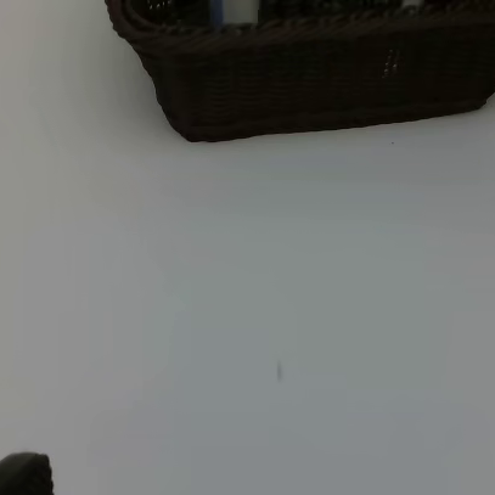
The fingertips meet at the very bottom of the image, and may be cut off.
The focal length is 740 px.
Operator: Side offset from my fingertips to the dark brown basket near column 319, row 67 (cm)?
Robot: Right 2.8 cm.
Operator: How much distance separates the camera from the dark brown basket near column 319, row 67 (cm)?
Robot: About 48.3 cm.
